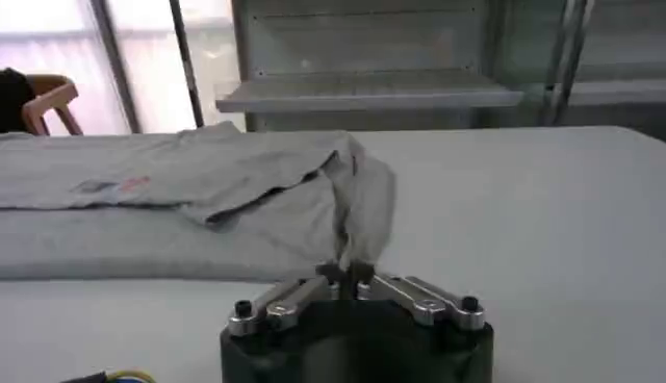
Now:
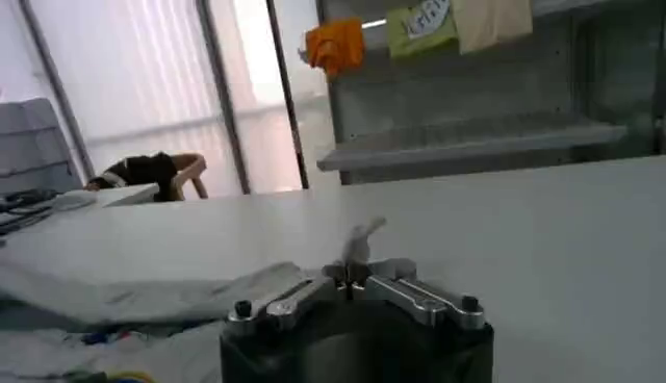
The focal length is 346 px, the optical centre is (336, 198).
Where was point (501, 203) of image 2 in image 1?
[409, 168]
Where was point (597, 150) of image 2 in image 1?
[495, 113]
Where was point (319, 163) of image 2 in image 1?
[219, 103]
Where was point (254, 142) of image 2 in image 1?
[142, 69]
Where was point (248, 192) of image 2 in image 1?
[138, 131]
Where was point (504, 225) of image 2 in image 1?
[411, 196]
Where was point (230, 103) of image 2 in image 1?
[110, 17]
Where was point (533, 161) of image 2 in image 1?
[439, 119]
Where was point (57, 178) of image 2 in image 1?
out of view
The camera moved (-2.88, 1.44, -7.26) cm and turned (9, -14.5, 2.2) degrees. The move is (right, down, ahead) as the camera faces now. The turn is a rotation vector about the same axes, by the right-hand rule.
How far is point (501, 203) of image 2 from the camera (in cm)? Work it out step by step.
In image 1: (409, 168)
Lens distortion: small
Without the rotation = (409, 168) rotated by (-9, 14.5, -2.2) degrees = (507, 218)
Shift in y = 218 - 203 = 15 px
Pixels from centre = 218 - 198 = 20 px
Depth = (focal length * move down - pixels from centre * move ahead) / shift = (346 * 1.44 - 20 * (-7.26)) / 15 = (498.24 - (-145.2)) / 15 = 643.44 / 15 = 42.9 cm
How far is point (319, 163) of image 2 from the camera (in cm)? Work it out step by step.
In image 1: (219, 103)
Lens distortion: small
Without the rotation = (219, 103) rotated by (-9, 14.5, -2.2) degrees = (310, 166)
Shift in x = 310 - 319 = -9 px, too small to triangulate
Estimated depth ~ 119.3 cm
